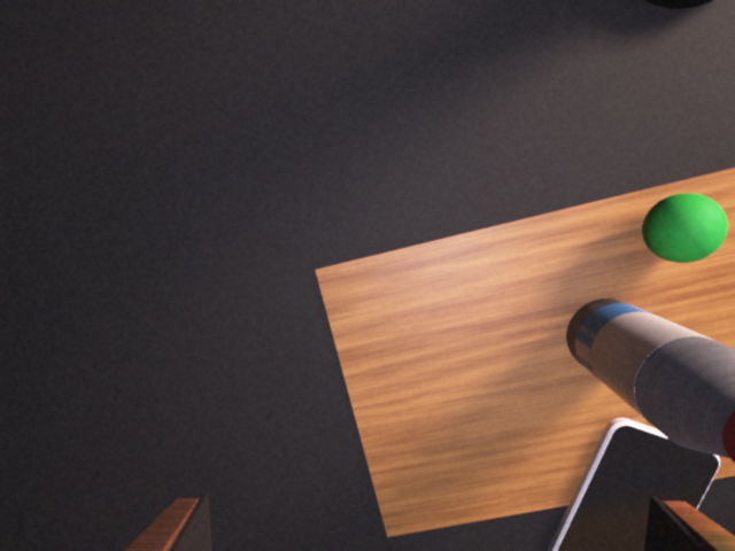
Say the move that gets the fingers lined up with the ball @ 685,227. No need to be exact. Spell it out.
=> Right by sixteen centimetres, up by five centimetres
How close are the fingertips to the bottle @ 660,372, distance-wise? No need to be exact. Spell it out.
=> Fifteen centimetres
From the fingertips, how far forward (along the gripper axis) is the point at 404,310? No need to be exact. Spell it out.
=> Twenty centimetres
